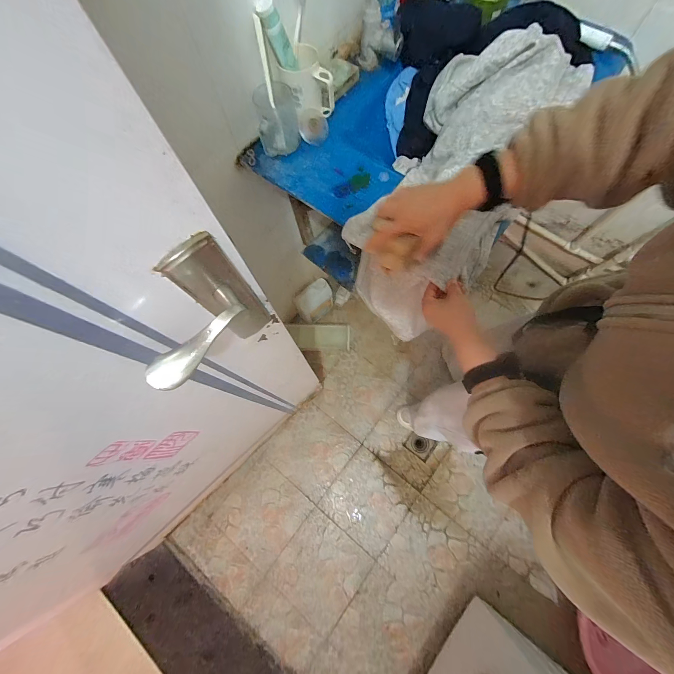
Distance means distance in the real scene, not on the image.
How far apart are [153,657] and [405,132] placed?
171.4cm

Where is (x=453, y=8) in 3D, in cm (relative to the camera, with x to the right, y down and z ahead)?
(25.5, -71.8, 63.4)

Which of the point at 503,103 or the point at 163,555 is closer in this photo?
the point at 503,103

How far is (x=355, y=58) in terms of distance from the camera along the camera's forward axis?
0.66 m

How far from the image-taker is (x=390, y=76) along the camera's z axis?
2.166 feet

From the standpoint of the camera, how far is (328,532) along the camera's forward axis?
3.554 ft

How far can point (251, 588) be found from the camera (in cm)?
102.3

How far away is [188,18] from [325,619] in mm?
1530

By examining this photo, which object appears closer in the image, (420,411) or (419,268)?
(419,268)

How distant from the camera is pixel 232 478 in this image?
1.13m

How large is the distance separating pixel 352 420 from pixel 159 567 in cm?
85.4

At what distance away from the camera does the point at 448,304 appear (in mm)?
437

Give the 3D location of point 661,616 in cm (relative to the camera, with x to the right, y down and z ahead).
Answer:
(19.7, 16.9, 17.6)

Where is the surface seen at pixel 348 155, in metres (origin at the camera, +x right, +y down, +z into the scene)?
(0.024, -0.373, 0.597)

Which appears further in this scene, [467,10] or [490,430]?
[467,10]

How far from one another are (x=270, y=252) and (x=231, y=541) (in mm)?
1060

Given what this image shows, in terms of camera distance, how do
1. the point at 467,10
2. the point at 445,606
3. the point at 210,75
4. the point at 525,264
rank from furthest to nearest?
the point at 525,264
the point at 445,606
the point at 467,10
the point at 210,75

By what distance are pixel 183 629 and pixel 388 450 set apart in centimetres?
90.8

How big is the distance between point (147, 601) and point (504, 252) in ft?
6.22

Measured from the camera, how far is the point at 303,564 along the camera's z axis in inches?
41.11

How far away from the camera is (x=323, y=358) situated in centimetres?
125.7

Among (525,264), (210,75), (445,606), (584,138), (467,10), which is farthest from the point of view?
(525,264)

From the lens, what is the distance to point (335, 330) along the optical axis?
127.9 cm
